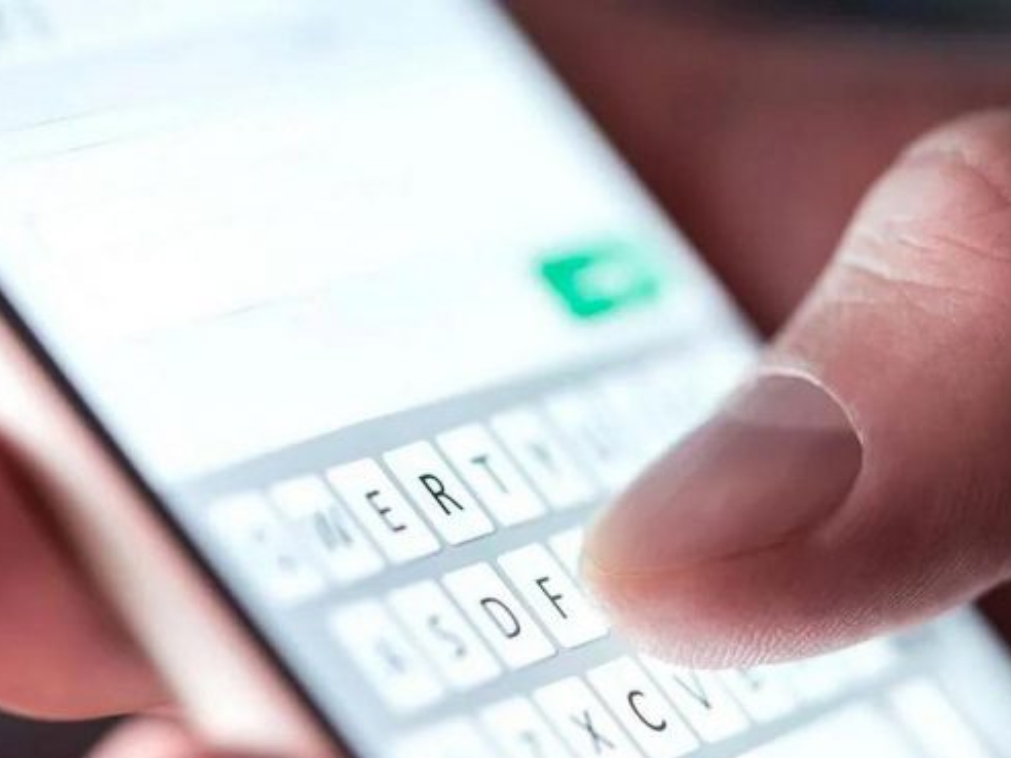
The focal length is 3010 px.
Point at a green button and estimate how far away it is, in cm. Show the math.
Position in the image: (603, 278)
Edges: (541, 276), (662, 278)
Apparent size = sqrt((662 - 541)^2 + (278 - 276)^2) = 121 px
Physical size ≈ 1.3 cm
Depth = focal length * physical size / apparent size = 3010 * 1.3 / 121 = 32.3 cm
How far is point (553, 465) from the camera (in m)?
0.306
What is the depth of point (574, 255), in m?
0.329
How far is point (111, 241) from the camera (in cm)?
29.3
